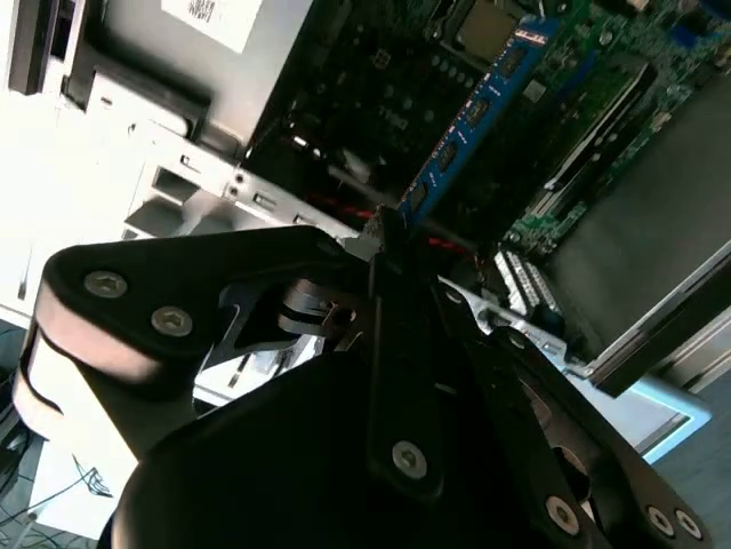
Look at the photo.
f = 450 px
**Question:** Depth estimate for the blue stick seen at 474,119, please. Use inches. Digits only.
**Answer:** 6.1

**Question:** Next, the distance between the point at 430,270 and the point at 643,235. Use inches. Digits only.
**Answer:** 9.8

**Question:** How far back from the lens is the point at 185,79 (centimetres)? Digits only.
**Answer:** 20.5

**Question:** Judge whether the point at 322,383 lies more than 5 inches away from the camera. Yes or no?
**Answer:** no

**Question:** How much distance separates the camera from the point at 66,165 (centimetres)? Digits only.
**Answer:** 39.3

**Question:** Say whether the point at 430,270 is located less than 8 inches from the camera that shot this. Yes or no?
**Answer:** yes

